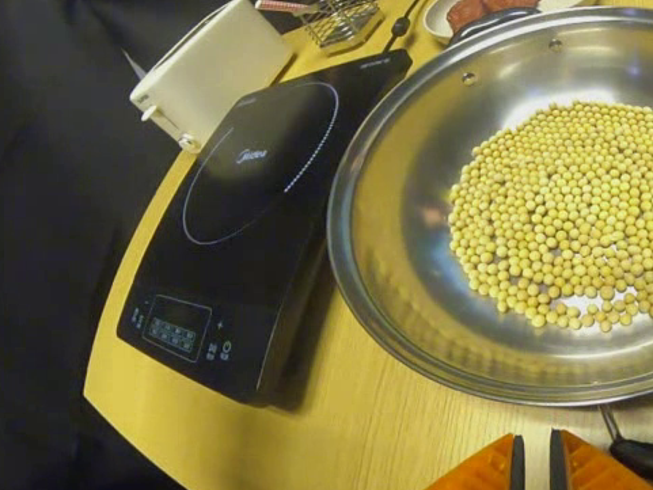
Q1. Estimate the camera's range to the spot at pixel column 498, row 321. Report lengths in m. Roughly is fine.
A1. 0.21 m

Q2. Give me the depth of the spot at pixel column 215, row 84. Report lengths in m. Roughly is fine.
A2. 0.55 m

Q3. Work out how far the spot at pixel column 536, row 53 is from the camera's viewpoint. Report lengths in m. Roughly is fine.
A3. 0.25 m

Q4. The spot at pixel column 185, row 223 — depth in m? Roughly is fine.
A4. 0.42 m

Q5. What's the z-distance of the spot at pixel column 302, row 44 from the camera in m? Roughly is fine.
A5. 0.70 m

